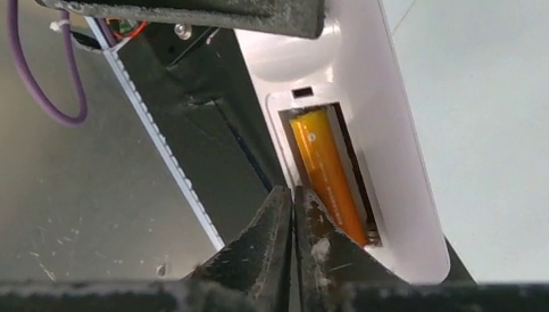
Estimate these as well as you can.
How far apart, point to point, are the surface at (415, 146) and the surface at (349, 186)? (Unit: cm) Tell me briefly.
2.2 cm or so.
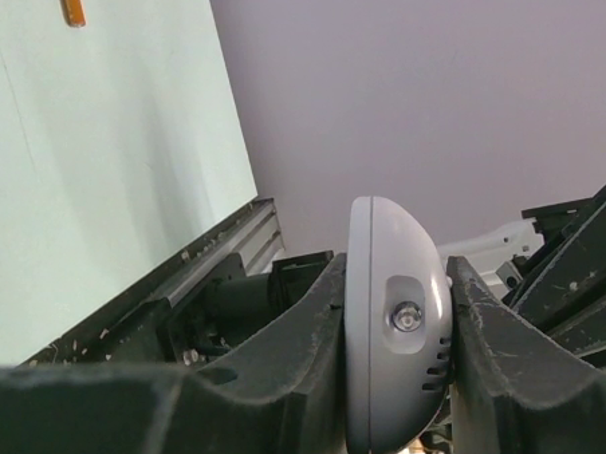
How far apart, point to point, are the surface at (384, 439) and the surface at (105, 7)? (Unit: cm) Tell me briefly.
47.8 cm or so.
